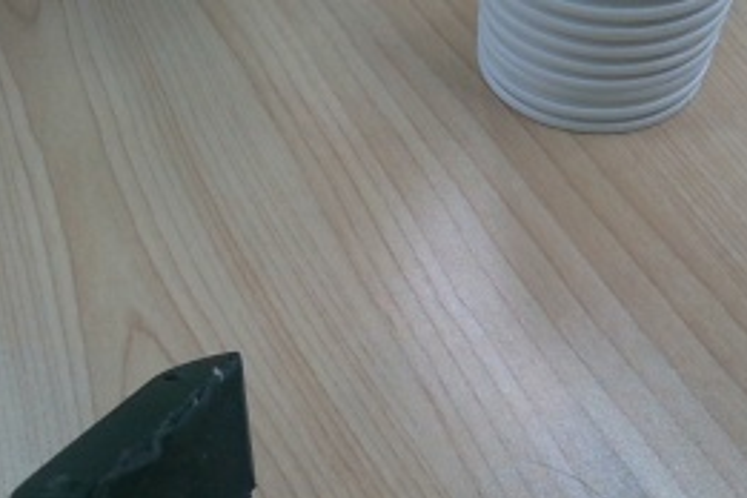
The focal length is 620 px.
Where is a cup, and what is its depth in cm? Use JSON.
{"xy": [593, 64], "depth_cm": 16.6}
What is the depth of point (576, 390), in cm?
14.7
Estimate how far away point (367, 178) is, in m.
0.180
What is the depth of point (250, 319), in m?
0.158
